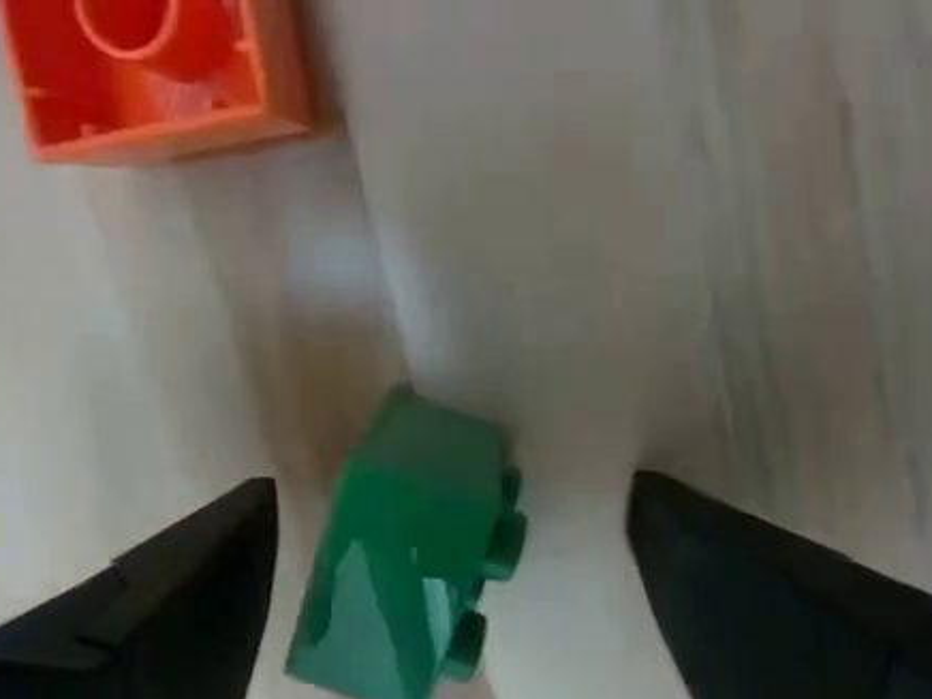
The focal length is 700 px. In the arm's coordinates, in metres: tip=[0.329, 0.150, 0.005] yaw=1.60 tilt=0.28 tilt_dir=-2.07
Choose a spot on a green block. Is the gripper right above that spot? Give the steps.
Green block: at (422, 537)
Spot straight below the gripper: (452, 512)
Error right in the picture ≈ 0.001 m
Error up in the picture ≈ 0.008 m (measured in the arm's xy plane; from this camera angle, the point appears below the landing spot)
Picture right, in the arm's axes = (cos(yaw), sin(yaw)) = (cos(1.60), sin(1.60)) = (-0.029, 1.000)
Picture up, in the arm's axes = (-sin(yaw), cos(yaw)) = (-1.000, -0.029)
Move = error right × picture right + error up × picture up = 0.001 × (-0.029, 1.000) + 0.008 × (-1.000, -0.029) = (-0.008, 0.001) m
Target = tip + move = (0.329, 0.150) + (-0.008, 0.001) = (0.321, 0.151) m
Distance to move = √((-0.008)² + 0.001²) = 0.008 m
Lined up (within 0.02 m)? 0.008 < 0.02, so yes
